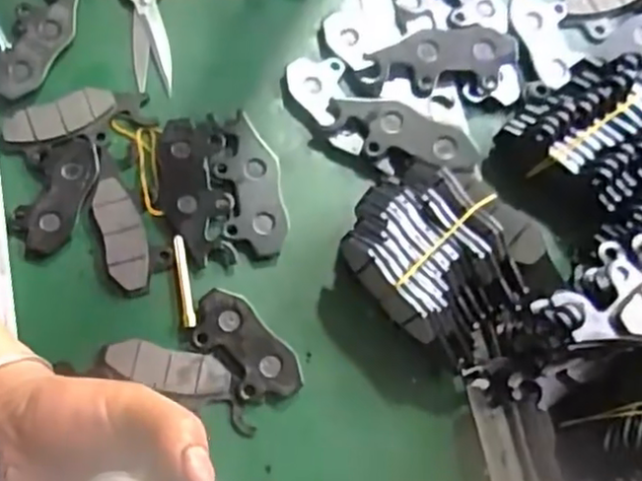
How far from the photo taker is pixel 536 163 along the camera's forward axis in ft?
1.438

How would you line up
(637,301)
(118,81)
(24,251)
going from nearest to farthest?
(637,301)
(24,251)
(118,81)

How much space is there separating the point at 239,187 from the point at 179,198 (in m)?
0.037

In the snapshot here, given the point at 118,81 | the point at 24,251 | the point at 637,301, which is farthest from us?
the point at 118,81

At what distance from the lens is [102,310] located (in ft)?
1.246

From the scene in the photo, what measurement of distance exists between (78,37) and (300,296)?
22.7 cm

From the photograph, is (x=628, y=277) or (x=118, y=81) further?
(x=118, y=81)

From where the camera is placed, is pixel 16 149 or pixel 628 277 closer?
pixel 628 277

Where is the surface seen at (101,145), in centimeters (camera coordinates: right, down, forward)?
(-14.0, -6.0, 40.8)

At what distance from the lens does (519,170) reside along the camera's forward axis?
1.457ft

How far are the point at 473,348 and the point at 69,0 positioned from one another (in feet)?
1.096

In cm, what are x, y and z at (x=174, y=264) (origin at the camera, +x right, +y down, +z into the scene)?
(-9.1, 1.5, 39.5)

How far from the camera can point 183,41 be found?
1.486ft

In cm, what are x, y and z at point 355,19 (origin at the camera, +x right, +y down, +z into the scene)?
(1.7, -14.4, 47.3)

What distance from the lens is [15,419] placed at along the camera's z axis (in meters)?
0.253

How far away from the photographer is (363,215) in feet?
1.291

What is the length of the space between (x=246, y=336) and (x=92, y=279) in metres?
0.100

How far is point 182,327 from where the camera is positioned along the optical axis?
0.381m

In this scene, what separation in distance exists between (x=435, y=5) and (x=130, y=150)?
22.3cm

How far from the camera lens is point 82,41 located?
0.435 metres

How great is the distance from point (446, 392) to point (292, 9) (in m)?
0.270

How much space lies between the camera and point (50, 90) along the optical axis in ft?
1.359

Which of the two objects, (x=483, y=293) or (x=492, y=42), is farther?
(x=492, y=42)
